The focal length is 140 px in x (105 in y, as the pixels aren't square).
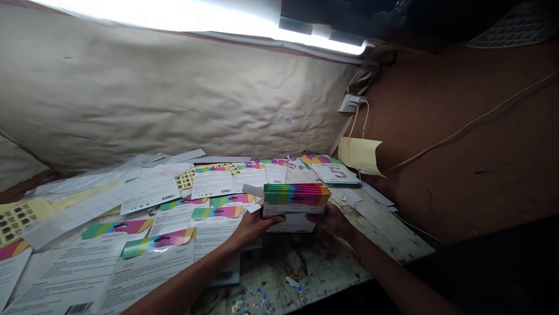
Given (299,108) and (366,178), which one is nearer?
(299,108)

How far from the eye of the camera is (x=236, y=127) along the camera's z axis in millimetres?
544

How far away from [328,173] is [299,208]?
0.363 meters

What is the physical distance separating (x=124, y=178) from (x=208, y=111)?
442 mm

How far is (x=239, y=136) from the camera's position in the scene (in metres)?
0.576

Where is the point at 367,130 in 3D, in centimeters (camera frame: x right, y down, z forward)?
(40.9, -15.4, 59.4)

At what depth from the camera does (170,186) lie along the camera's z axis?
1.553 ft

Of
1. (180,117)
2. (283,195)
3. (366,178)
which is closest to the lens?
(283,195)

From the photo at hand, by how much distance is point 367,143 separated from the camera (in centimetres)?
45.9

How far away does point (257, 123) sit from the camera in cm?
55.3

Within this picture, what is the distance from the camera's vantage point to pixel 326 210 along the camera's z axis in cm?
33.2

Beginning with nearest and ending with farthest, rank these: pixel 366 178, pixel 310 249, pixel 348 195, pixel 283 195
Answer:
pixel 283 195 → pixel 310 249 → pixel 348 195 → pixel 366 178

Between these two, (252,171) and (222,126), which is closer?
(222,126)

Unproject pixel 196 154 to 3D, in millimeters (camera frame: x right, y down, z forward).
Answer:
(-324, -17, 577)

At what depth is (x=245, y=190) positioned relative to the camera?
0.400 meters

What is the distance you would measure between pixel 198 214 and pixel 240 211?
0.376ft

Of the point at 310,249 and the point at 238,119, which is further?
the point at 238,119

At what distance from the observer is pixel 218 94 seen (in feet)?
1.464

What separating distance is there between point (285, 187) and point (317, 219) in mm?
137

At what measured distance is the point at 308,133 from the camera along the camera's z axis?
2.214 ft

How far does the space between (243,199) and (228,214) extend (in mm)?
82

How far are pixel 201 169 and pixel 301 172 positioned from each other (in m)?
0.450

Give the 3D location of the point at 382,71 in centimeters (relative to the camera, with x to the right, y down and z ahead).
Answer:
(39.5, -41.1, 49.2)
